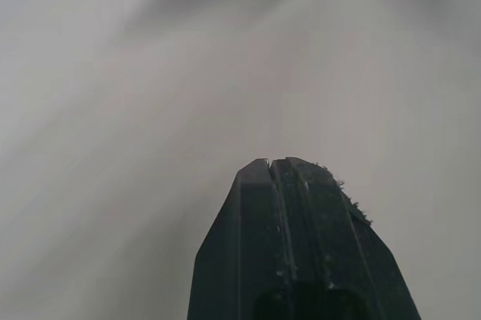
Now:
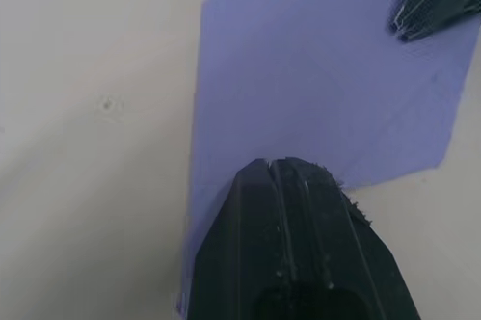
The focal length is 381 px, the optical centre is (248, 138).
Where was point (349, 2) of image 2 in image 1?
[352, 19]
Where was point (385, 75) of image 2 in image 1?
[368, 62]
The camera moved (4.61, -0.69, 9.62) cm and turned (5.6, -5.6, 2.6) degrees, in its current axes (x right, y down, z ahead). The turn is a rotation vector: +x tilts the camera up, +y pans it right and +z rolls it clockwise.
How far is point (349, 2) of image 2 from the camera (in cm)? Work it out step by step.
Same point in image 1: (352, 19)
Lens distortion: small
Without the rotation = (352, 19) rotated by (-5.6, 5.6, -2.6) degrees = (385, 50)
Disparity in y = 50 − 2 = 48 px
Pixels from centre = 50 − 138 = -88 px
Depth = (focal length × move down − pixels from centre × move ahead) ÷ disparity = (381 × (-0.69) − (-88) × 9.62) ÷ 48 = (-262.89 − (-846.56)) ÷ 48 = 583.67 ÷ 48 = 12.2 cm
